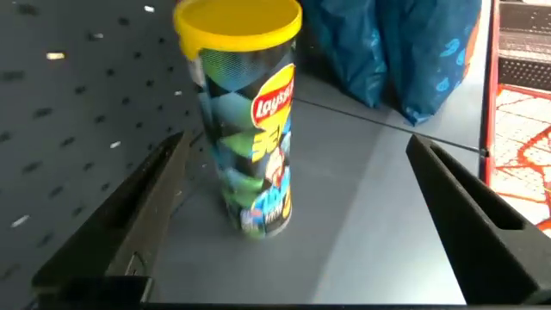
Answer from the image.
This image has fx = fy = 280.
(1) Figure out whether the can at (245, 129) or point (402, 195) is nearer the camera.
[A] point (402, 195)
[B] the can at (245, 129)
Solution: B
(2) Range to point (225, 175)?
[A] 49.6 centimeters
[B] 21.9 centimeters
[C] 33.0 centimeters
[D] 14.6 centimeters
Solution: B
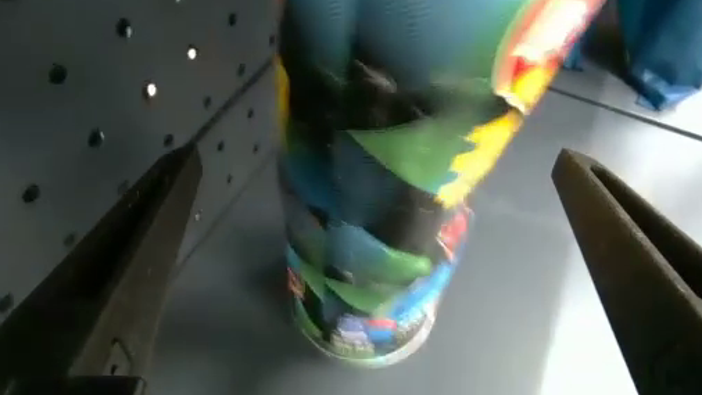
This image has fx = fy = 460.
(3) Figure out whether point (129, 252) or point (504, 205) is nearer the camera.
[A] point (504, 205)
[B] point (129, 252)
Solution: B
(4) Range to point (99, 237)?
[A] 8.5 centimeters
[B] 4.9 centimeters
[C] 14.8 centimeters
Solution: A
